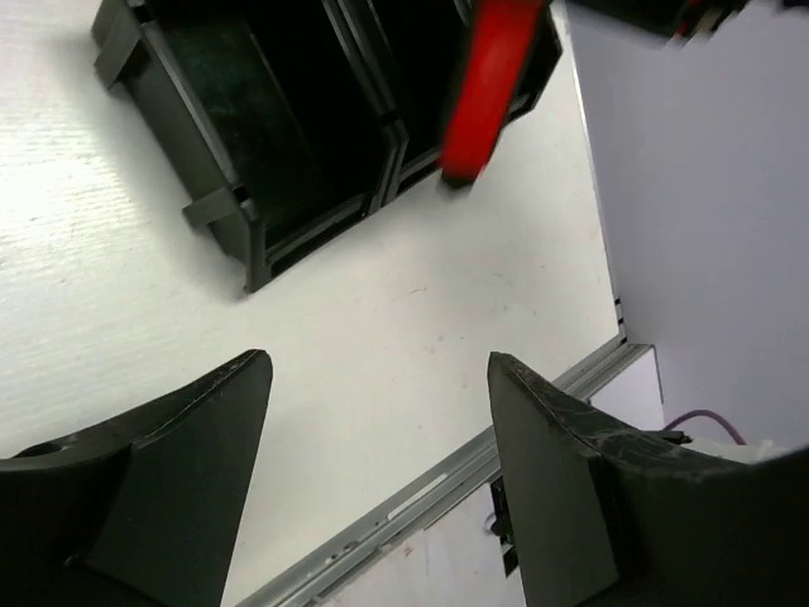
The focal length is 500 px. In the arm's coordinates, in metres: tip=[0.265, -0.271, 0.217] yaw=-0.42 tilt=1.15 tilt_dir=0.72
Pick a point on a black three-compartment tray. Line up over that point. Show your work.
Black three-compartment tray: at (296, 113)
Spot straight below the gripper: (163, 358)
Gap right in the picture: about 0.079 m
Gap up in the picture: about 0.176 m
Picture right, in the arm's axes = (cos(yaw), sin(yaw)) = (cos(-0.42), sin(-0.42)) = (0.913, -0.408)
Picture up, in the arm's axes = (-sin(yaw), cos(yaw)) = (0.408, 0.913)
Move = gap right * picture right + gap up * picture up = 0.079 * (0.913, -0.408) + 0.176 * (0.408, 0.913) = (0.144, 0.128) m
Goal = tip + move = (0.265, -0.271) + (0.144, 0.128) = (0.409, -0.143) m
Length of the move = sqrt(0.144^2 + 0.128^2) = 0.193 m
Lined up already (within 0.02 m)? 0.193 >= 0.02, so no
